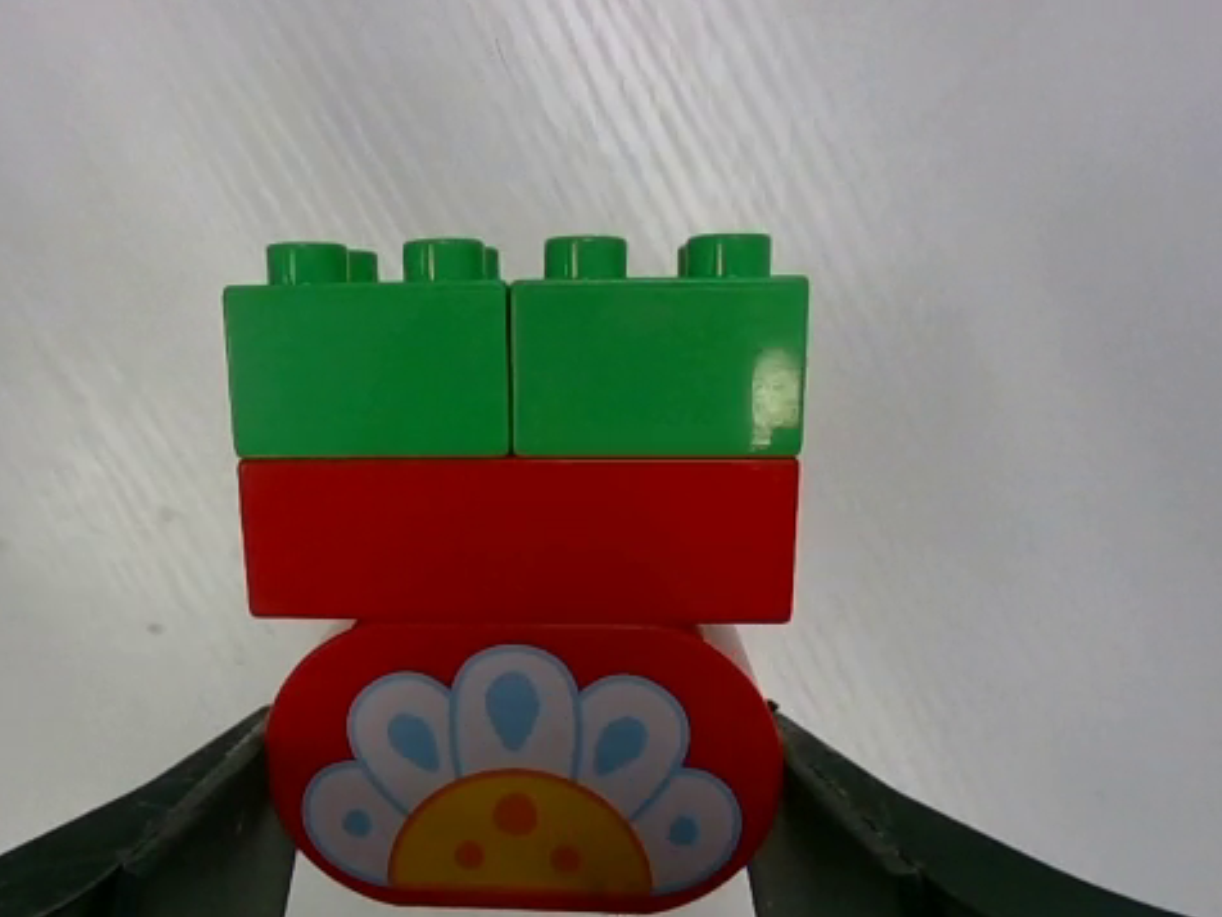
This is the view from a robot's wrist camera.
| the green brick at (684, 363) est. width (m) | 0.019 |
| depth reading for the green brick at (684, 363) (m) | 0.108 |
